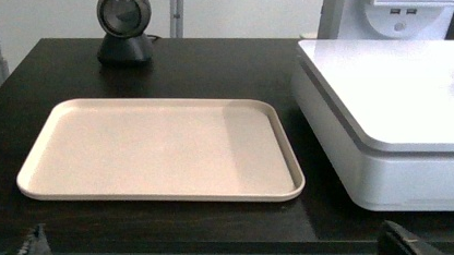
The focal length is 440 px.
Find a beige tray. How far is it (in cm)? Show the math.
Position in the image: (100, 148)
Edge pixels: (32, 149), (292, 150)
Span in pixels = sqrt((292 - 32)**2 + (150 - 149)**2) = 260 px
Physical span ~ 30.2 cm
Depth = focal length * physical span / span in pixels = 440 * 30.2 / 260 = 51.1 cm
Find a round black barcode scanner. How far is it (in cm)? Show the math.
Position in the image: (122, 4)
Edge pixels: (100, 25), (147, 25)
Span in pixels = 147 - 100 = 47 px
Physical span ~ 8.1 cm
Depth = focal length * physical span / span in pixels = 440 * 8.1 / 47 = 75.8 cm
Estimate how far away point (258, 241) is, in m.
0.399
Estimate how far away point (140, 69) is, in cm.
75.7
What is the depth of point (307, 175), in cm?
48.3
